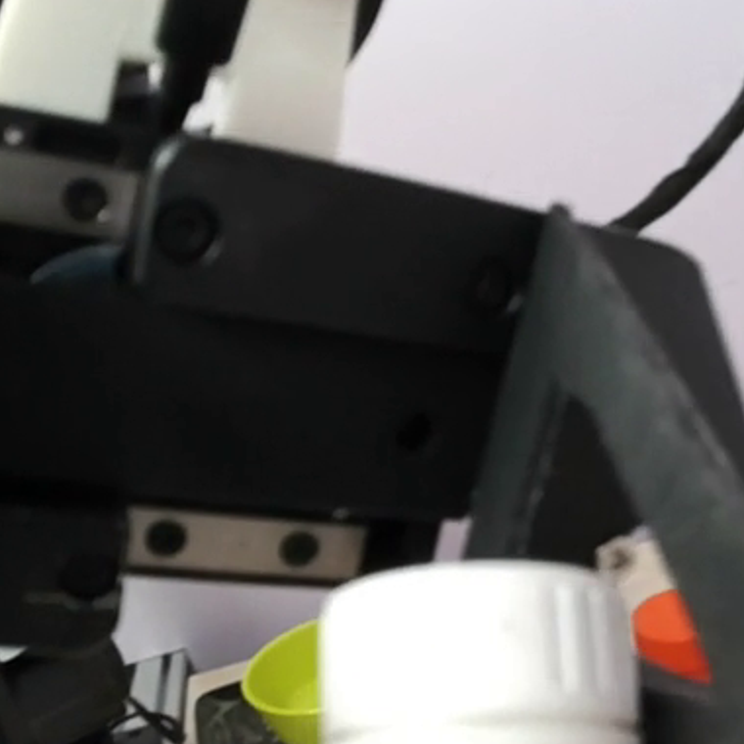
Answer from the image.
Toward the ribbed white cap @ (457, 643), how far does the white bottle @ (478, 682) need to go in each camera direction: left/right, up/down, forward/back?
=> 0.002 m to the left, 0.003 m up, 0.001 m forward.
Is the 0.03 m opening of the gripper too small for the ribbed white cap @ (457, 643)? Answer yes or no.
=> No.
